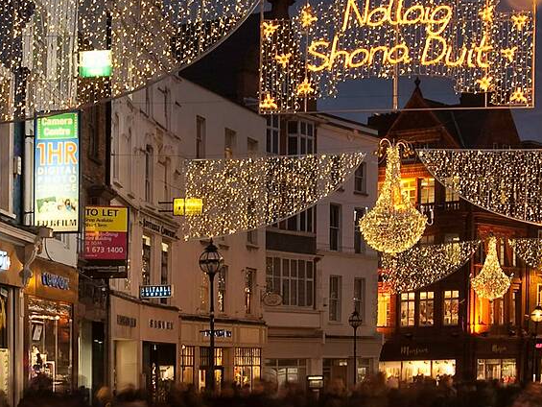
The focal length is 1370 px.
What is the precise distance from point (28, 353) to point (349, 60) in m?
11.2

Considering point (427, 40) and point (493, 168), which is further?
point (493, 168)

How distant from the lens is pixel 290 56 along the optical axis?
67.3ft

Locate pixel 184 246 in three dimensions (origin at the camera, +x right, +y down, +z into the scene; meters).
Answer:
(-3.01, 1.49, 47.83)

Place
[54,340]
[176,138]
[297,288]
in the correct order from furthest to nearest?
[297,288], [176,138], [54,340]

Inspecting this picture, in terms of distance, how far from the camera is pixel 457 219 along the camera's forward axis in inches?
3134

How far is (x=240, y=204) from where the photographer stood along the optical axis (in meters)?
44.1

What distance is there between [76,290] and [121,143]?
7.08 metres

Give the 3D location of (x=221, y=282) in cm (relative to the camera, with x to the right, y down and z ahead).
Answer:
(-188, 299, 5193)

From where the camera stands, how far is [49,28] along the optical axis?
2660 centimetres

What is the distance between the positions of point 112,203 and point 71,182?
30.2 ft

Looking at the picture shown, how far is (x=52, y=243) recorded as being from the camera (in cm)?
3003

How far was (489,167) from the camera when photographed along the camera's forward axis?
3277 cm

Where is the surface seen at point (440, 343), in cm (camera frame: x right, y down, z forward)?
(953, 784, 7785)

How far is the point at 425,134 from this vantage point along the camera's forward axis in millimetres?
80042

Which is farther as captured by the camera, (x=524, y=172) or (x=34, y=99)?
(x=524, y=172)

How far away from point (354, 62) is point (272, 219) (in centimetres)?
2921

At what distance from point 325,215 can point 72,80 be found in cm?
3805

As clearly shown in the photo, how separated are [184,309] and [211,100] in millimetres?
8278

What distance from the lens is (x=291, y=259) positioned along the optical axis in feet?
192

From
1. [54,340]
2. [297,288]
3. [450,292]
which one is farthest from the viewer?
[450,292]

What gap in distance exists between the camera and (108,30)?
25.5 meters

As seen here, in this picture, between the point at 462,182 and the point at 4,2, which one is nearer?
the point at 4,2
